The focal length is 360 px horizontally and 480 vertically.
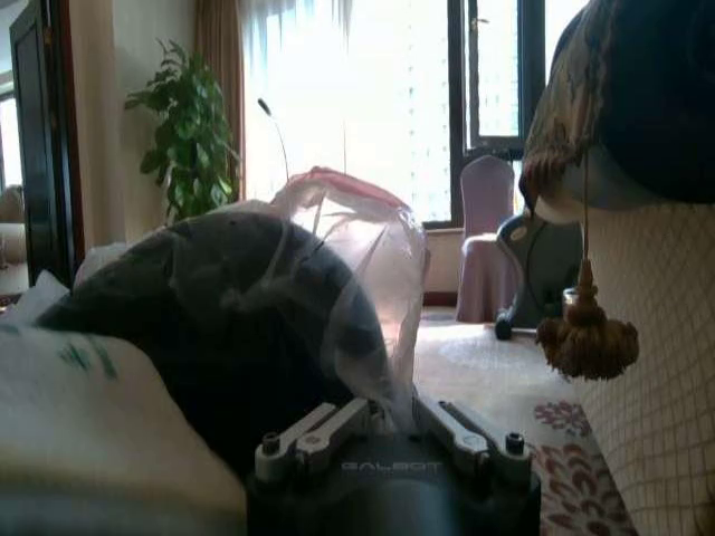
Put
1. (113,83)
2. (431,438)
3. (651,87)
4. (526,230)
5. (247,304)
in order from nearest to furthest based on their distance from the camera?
(431,438) → (247,304) → (651,87) → (526,230) → (113,83)

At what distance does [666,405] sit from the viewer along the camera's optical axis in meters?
0.478

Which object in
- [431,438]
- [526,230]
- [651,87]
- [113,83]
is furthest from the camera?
[113,83]

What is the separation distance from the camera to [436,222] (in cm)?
308.3

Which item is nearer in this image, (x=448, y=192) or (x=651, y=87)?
(x=651, y=87)

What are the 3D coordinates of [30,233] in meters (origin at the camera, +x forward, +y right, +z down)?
(3.133, -2.841, -0.272)

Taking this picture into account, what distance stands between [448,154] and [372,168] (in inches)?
26.28

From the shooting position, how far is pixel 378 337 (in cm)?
20.0

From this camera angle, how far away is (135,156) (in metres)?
2.952

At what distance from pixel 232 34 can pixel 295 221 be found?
380.2 centimetres

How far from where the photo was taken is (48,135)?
288.6 cm

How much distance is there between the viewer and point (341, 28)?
10.200ft

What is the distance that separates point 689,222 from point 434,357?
1276 millimetres

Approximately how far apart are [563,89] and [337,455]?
0.435 metres

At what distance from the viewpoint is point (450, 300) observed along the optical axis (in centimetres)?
292.7

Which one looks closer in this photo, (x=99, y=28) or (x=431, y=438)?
(x=431, y=438)

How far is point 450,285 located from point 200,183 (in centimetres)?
206.9

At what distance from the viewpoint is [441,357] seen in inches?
65.42

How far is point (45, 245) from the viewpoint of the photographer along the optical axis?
3.003 meters

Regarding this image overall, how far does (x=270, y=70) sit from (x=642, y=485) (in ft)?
11.621

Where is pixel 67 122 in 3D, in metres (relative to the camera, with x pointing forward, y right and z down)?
(2.850, -2.299, -0.907)

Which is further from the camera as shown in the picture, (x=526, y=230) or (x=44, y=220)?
(x=44, y=220)

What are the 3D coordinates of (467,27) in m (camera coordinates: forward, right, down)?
(2.908, 0.867, -1.499)
